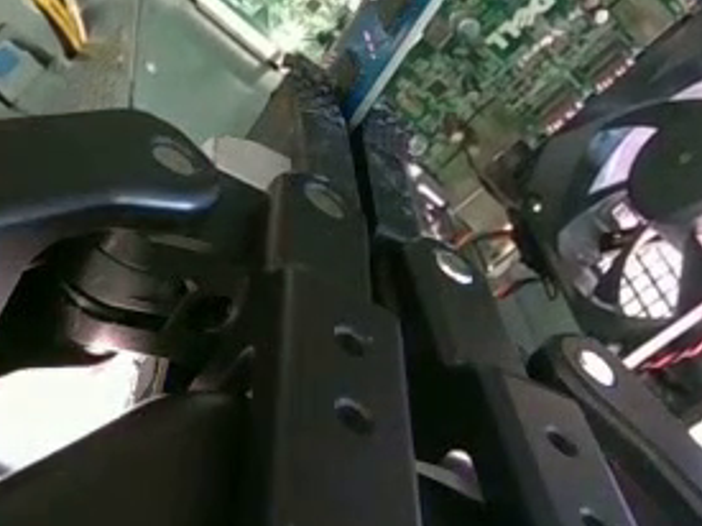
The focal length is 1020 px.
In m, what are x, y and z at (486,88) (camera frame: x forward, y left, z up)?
(0.366, -0.048, 0.063)

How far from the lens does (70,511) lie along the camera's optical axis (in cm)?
7.3

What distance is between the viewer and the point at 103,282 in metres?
0.110

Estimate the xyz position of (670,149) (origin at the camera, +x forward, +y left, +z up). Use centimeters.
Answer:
(28.5, -8.6, 3.1)

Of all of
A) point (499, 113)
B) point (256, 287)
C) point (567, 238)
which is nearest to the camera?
point (256, 287)

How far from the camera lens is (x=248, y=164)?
0.428 ft

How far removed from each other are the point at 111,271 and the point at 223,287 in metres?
0.013

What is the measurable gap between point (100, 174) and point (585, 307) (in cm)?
19.8

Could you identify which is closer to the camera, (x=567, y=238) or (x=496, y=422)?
(x=496, y=422)

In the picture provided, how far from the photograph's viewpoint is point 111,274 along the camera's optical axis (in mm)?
110

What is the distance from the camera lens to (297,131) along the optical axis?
0.146 metres

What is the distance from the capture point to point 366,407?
88 mm

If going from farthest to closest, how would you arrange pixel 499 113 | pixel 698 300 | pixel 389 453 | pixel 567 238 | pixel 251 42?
pixel 499 113, pixel 251 42, pixel 567 238, pixel 698 300, pixel 389 453

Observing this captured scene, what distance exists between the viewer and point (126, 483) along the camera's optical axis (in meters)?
0.078

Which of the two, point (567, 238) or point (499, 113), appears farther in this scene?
point (499, 113)

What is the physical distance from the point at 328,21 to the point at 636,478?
0.849 ft

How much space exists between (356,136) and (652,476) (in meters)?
0.068

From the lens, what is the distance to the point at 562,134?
0.318m

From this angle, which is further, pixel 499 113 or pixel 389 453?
pixel 499 113

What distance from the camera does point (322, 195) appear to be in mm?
124

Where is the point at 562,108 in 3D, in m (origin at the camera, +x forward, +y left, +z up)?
(0.375, -0.076, 0.056)

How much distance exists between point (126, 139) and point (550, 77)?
278mm

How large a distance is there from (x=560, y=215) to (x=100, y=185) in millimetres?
223
